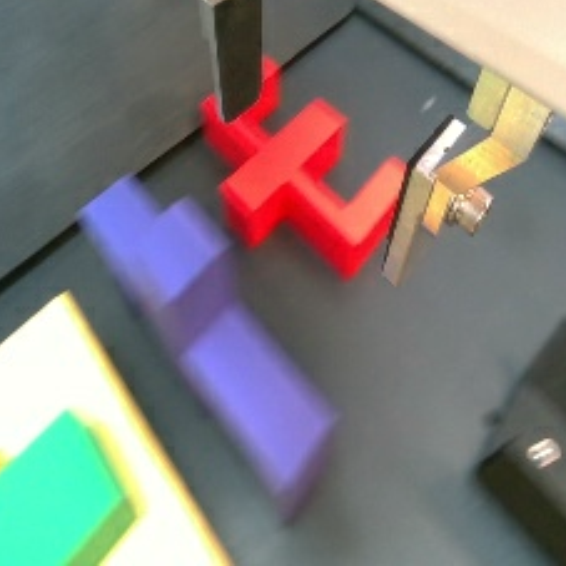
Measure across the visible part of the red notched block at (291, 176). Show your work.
True size ≈ 16.0 cm
Edge pixels: (202, 108), (378, 243)
Size in the image = √((378 − 202)² + (243 − 108)²) = 222 px
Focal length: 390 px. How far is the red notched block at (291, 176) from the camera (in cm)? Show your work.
Distance = focal length × true size / size in the image = 390 × 16.0 / 222 = 28.1 cm
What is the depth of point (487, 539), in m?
0.205
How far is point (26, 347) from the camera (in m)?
0.190
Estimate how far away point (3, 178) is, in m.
0.258
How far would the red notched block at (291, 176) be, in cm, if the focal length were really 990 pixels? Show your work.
Distance = focal length × true size / size in the image = 990 × 16.0 / 222 = 71.4 cm
